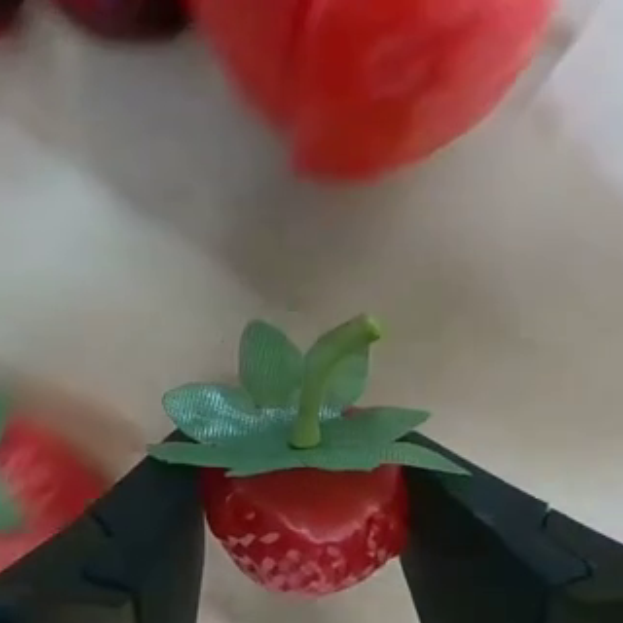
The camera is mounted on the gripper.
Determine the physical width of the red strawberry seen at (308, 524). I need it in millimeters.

about 17 mm

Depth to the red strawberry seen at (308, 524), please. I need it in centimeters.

about 8.4 cm

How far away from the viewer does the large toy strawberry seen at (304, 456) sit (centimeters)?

about 8.8 cm

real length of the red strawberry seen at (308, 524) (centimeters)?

about 2.7 cm

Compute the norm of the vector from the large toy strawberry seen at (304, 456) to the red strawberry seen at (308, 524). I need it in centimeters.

about 0.9 cm

